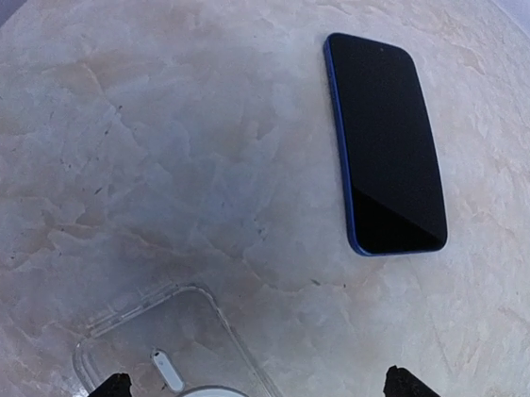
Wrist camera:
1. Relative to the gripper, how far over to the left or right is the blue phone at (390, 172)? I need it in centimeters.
8 cm right
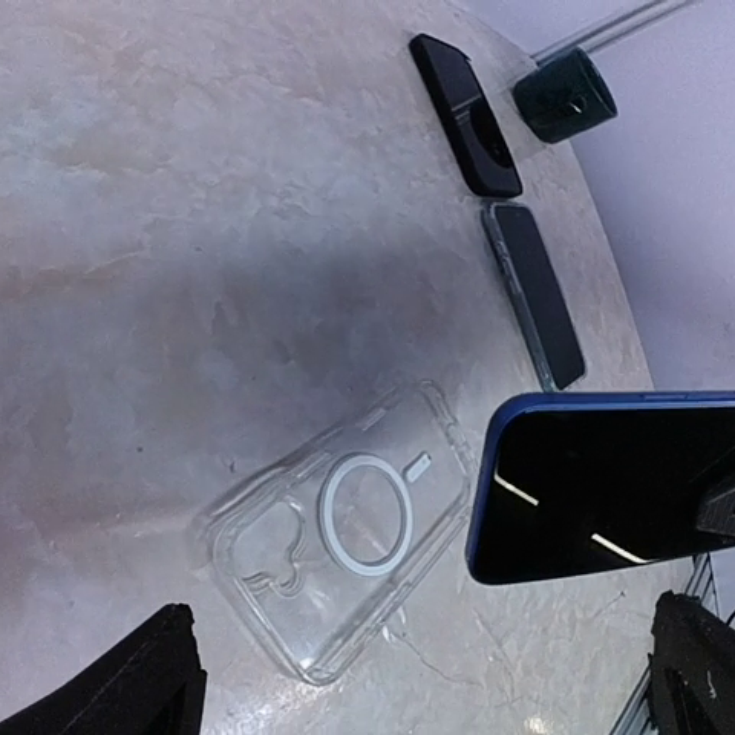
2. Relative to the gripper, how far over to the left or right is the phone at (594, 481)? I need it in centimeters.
5 cm right
